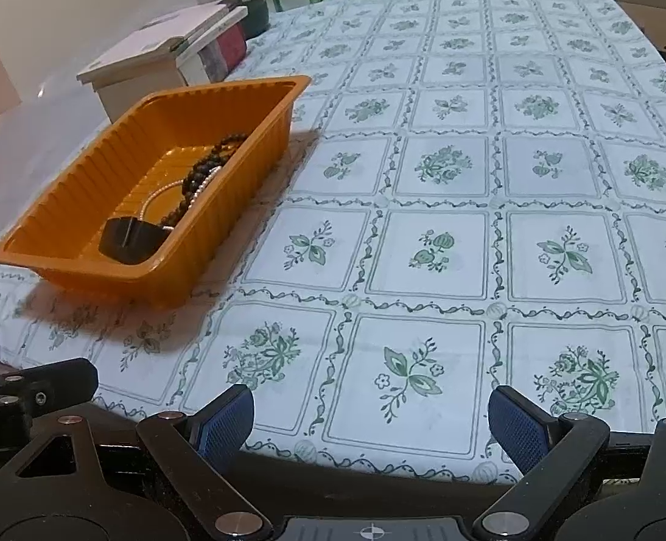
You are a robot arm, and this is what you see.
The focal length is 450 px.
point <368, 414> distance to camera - 22.5cm.
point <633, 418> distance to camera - 18.4cm.
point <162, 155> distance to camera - 48.8cm.
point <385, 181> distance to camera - 36.7cm.
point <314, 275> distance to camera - 30.5cm.
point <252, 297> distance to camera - 29.9cm.
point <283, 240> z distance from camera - 33.7cm.
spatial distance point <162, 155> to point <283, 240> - 24.6cm.
